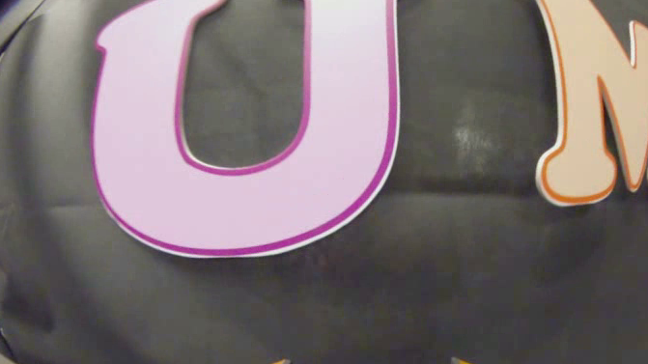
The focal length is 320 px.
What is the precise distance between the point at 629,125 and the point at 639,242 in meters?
0.162

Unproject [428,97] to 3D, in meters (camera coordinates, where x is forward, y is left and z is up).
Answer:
(0.221, -0.073, 0.076)

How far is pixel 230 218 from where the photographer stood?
231mm

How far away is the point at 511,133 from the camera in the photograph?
0.721 feet

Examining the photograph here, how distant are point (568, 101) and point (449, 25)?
119mm

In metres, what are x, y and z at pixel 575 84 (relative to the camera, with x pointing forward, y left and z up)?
(0.194, -0.198, 0.111)

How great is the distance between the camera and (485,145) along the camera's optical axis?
221 millimetres

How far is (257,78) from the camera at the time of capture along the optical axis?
22.9 cm

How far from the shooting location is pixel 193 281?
0.235 m

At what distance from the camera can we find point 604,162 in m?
0.198

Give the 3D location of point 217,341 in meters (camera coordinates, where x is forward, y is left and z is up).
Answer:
(0.235, 0.101, -0.152)

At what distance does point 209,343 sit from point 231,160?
0.180m

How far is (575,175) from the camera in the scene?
0.645 feet

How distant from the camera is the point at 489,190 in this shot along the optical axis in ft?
0.734

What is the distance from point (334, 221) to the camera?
0.743 feet

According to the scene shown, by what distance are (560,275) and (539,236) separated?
59mm

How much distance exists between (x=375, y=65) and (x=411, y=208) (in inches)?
4.95

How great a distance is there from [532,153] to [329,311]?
0.225 m
